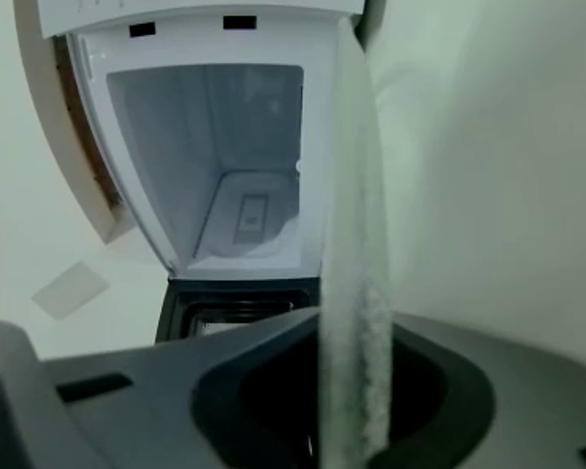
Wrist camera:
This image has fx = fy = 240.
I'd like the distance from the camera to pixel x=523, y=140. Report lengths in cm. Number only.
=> 4.5
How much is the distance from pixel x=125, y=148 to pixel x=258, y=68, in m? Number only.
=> 0.294
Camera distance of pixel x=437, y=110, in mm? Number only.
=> 82
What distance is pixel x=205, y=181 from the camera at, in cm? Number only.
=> 44.3
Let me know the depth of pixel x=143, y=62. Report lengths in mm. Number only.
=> 153
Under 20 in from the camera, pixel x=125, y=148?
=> Yes
